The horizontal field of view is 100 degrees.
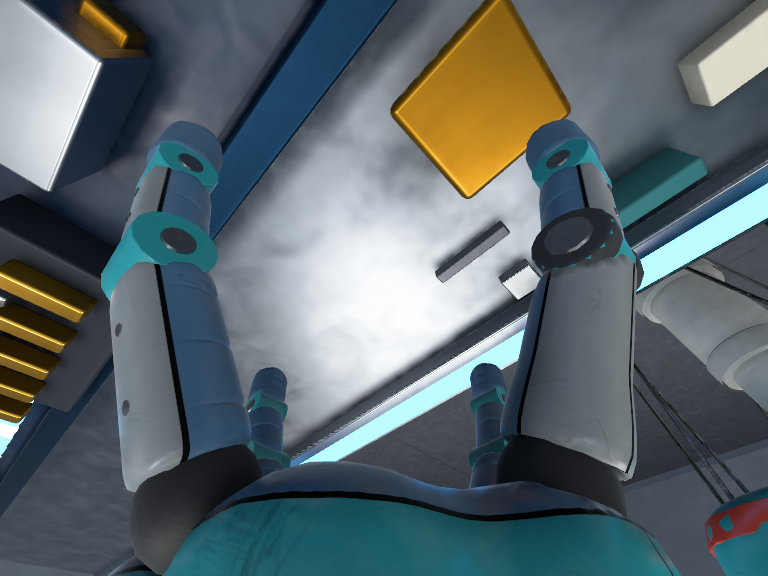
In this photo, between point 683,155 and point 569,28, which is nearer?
point 569,28

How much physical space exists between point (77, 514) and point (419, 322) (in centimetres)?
93.6

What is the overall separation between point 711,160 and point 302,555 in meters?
0.44

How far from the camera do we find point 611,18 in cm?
23.7

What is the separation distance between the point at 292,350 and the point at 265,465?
34.4 centimetres

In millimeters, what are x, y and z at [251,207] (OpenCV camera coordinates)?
(-130, -79, 315)

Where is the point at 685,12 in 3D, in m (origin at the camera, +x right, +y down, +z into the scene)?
(0.221, -0.202, 0.236)

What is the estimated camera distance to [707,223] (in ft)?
1.00

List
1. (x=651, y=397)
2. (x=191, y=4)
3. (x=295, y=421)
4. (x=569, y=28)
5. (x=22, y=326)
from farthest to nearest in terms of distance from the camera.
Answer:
(x=651, y=397) > (x=295, y=421) > (x=22, y=326) > (x=569, y=28) > (x=191, y=4)

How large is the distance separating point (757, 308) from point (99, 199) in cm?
86.1

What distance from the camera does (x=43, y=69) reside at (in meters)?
0.17

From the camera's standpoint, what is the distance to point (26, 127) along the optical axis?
0.606ft

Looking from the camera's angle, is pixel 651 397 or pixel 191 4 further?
pixel 651 397

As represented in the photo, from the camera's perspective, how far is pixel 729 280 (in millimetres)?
1493

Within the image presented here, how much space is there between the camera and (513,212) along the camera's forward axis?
1.066ft

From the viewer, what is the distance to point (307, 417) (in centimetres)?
52.8

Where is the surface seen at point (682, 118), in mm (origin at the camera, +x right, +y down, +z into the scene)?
(257, -146, 278)

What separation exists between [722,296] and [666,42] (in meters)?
0.50

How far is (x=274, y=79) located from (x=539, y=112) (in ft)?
0.57

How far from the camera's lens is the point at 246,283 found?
0.37 m

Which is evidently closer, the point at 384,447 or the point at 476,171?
the point at 476,171

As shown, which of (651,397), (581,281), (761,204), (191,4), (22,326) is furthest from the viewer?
(651,397)

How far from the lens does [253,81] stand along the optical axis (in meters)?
0.22
